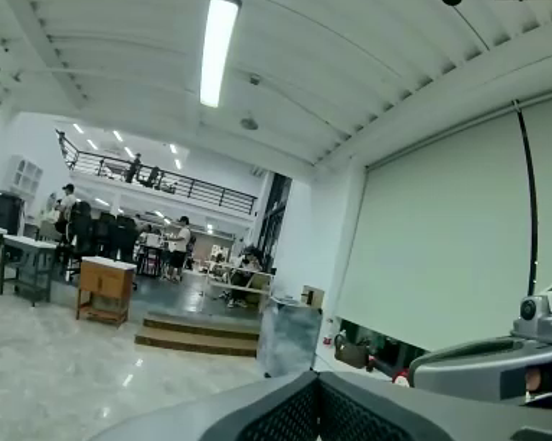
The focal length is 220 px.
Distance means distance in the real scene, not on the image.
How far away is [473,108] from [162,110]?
3.44 meters

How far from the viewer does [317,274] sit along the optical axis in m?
2.50

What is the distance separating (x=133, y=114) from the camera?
112.28 inches

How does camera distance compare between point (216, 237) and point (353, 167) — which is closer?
point (353, 167)

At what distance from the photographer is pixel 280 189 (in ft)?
16.86

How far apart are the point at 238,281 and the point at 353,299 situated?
2.13m

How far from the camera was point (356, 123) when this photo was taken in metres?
2.30

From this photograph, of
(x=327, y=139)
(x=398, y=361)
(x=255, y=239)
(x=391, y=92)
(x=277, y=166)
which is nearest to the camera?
(x=398, y=361)

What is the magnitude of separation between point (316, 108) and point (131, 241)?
3048 millimetres

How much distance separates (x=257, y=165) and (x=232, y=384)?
282.8 centimetres

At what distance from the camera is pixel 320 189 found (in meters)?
3.16

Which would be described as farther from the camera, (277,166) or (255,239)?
(255,239)

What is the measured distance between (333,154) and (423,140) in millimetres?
1248

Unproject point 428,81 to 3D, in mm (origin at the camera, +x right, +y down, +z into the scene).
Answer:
(1205, -1243, 1467)

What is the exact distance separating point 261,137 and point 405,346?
3.06 meters

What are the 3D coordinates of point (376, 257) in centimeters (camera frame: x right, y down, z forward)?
(94.4, 32.6, 188.0)

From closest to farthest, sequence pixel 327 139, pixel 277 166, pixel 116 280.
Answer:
pixel 116 280 → pixel 327 139 → pixel 277 166

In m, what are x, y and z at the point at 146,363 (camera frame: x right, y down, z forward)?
(-1.245, 1.234, 1.613)

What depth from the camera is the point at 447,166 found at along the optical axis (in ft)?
4.73

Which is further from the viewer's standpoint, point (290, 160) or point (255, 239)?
point (255, 239)

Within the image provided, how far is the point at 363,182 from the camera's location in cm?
246.2

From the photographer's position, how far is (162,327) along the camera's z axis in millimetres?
2325

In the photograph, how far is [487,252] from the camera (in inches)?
37.77
